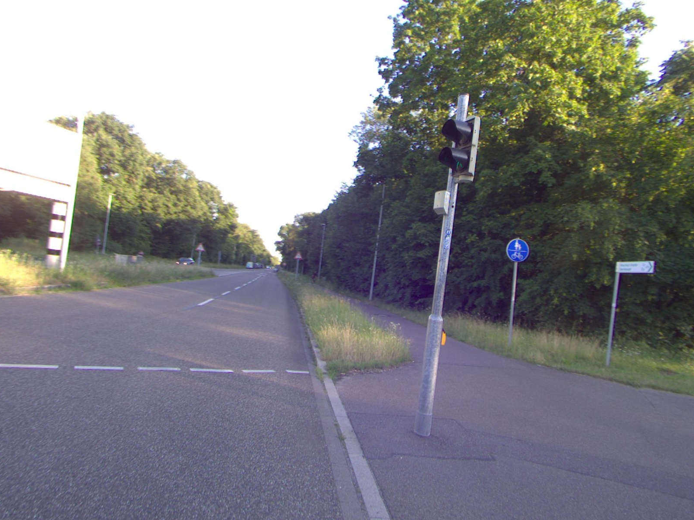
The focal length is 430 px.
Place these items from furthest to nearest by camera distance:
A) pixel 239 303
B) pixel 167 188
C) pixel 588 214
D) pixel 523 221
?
pixel 167 188
pixel 523 221
pixel 239 303
pixel 588 214

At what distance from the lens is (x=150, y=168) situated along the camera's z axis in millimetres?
78841

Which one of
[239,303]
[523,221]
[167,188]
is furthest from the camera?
[167,188]

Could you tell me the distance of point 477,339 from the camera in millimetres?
12312

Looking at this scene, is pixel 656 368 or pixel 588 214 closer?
pixel 656 368

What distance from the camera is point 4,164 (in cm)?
1177

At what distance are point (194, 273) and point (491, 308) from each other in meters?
22.4

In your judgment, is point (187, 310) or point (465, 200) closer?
point (187, 310)

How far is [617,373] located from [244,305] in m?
12.3

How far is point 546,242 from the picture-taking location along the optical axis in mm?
18257

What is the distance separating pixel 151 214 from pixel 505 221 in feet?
226

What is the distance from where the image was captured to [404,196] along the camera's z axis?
86.0 feet

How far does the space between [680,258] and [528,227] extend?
5.74 m

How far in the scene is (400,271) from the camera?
24113mm

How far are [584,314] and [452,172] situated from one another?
15.3 metres

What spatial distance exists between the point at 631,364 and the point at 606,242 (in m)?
4.11

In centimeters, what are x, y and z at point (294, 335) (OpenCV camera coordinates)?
(-130, 182, 1067)

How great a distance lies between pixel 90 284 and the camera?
13236 mm

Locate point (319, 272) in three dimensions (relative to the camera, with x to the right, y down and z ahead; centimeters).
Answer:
(-395, 185, 6284)

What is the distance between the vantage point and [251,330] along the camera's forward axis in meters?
10.4

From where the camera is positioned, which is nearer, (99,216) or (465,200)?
(465,200)

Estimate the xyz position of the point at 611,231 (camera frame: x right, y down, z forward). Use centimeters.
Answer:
(837, -86, 1356)

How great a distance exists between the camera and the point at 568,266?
1513 cm
